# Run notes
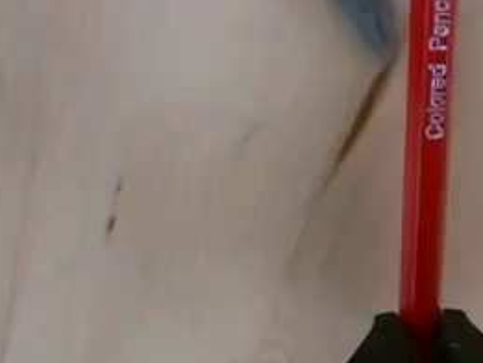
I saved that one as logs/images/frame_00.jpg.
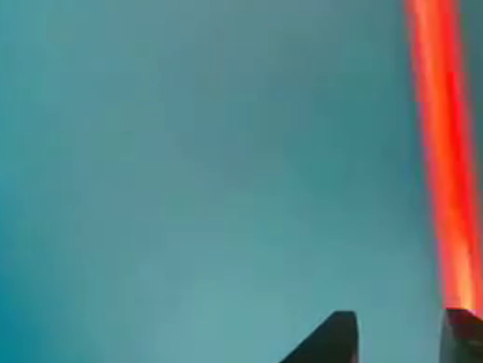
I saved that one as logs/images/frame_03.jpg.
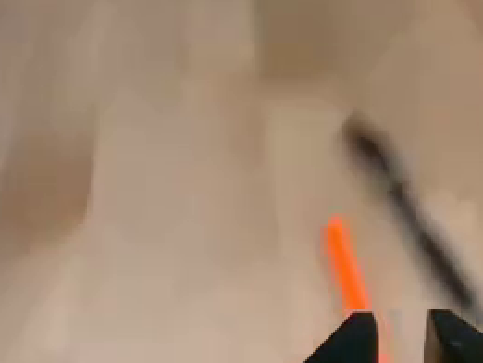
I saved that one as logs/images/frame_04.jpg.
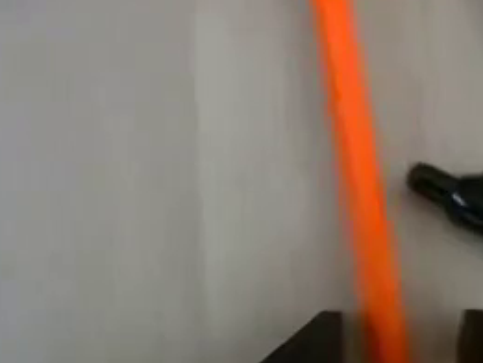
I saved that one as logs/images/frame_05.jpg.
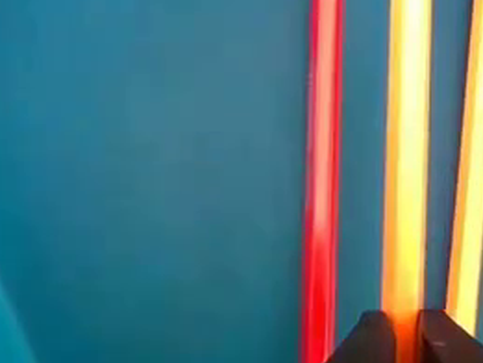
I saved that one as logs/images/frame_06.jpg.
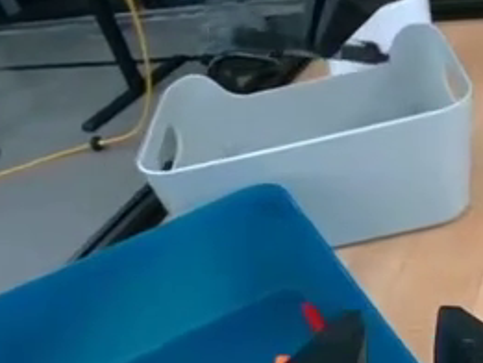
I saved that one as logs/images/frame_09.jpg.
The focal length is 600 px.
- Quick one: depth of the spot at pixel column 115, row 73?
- around 137.7 inches
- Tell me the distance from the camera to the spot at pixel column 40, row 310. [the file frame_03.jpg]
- around 5.9 inches
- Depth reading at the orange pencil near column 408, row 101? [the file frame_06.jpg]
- around 4.0 inches
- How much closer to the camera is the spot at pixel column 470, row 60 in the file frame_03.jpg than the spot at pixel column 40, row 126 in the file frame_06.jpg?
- 1.2 inches
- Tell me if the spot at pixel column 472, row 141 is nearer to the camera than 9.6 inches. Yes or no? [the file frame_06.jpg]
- yes
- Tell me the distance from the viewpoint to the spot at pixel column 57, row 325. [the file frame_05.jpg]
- around 4.3 inches
